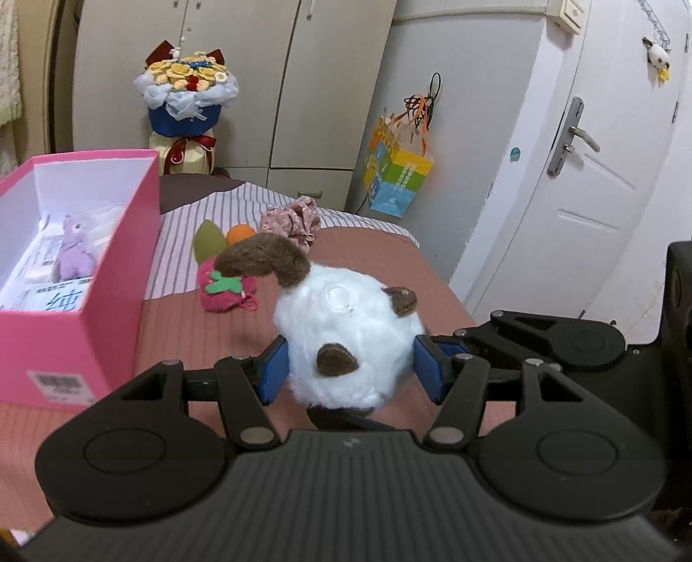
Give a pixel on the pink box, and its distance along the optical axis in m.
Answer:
[87,268], 0.255 m

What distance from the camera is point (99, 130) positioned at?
2.333ft

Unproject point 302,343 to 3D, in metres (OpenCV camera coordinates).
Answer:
(-0.021, 0.035, 0.143)

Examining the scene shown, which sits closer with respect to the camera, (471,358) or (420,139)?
(471,358)

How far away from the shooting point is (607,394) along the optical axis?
9.2 centimetres

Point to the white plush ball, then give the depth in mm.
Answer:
[346, 341], 138 mm

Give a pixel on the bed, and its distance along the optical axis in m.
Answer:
(190, 320), 0.280 m

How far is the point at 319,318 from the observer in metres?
0.141

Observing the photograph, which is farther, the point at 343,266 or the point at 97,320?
the point at 343,266

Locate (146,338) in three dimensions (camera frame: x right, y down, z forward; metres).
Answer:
(-0.183, 0.065, 0.245)

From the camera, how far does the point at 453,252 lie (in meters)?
0.786

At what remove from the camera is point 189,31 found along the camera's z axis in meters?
0.676

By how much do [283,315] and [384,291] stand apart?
5.1 cm

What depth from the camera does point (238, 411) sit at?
0.071m

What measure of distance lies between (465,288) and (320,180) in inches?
27.09

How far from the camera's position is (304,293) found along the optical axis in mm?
151

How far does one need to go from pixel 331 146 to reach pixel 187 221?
84.6cm

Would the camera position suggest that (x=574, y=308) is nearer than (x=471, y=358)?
No

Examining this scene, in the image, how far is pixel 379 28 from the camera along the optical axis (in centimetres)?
91.3

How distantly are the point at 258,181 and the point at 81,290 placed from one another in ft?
3.059
